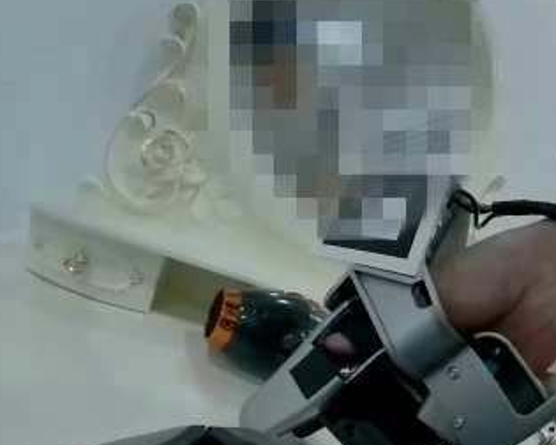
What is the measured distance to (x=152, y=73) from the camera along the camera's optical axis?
350mm

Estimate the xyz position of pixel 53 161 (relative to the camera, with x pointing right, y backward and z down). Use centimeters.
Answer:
(-32.9, -32.6, -11.6)

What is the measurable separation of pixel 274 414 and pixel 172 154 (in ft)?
1.087

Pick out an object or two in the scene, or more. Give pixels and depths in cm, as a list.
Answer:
- small drawer (83, 267): 23.2 cm

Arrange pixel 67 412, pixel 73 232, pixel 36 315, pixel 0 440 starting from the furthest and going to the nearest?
pixel 73 232, pixel 36 315, pixel 67 412, pixel 0 440

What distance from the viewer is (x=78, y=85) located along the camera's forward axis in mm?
330

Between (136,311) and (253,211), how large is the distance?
0.700 feet

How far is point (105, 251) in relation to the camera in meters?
0.240

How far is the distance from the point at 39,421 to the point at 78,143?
0.381 meters

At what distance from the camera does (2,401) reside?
7.8 cm

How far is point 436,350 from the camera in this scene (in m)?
0.104

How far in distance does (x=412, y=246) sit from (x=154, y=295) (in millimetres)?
256

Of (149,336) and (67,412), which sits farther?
(149,336)

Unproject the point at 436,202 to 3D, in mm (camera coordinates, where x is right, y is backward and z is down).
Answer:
(73, -124, -12)

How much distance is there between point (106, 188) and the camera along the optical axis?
34.1 cm

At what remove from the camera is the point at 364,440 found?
0.416ft

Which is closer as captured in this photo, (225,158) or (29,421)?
(29,421)

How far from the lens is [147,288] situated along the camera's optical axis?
0.860ft
